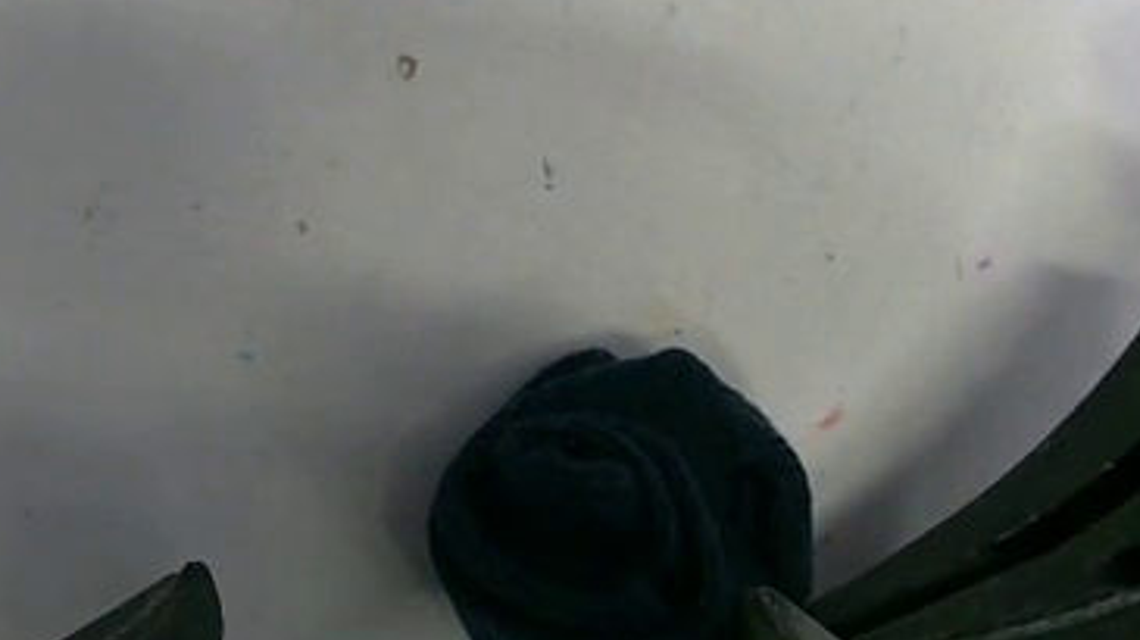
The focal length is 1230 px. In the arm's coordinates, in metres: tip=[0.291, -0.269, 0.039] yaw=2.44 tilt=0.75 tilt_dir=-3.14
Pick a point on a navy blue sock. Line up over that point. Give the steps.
Navy blue sock: pixel (610, 519)
Where the gripper would land: (364, 523)
Error right in the image ≈ 0.026 m
Error up in the image ≈ 0.002 m
Image right, in the arm's axes = (cos(yaw), sin(yaw)) = (cos(2.44), sin(2.44)) = (-0.764, 0.645)
Image up, in the arm's axes = (-sin(yaw), cos(yaw)) = (-0.645, -0.764)
Move = error right × image right + error up × image up = 0.026 × (-0.764, 0.645) + 0.002 × (-0.645, -0.764) = (-0.021, 0.015) m
New position = tip + move = (0.291, -0.269) + (-0.021, 0.015) = (0.270, -0.254) m
Distance to move = √((-0.021)² + 0.015²) = 0.026 m
Lined up before moving (within 0.02 m)? 0.026 ≥ 0.02, so no
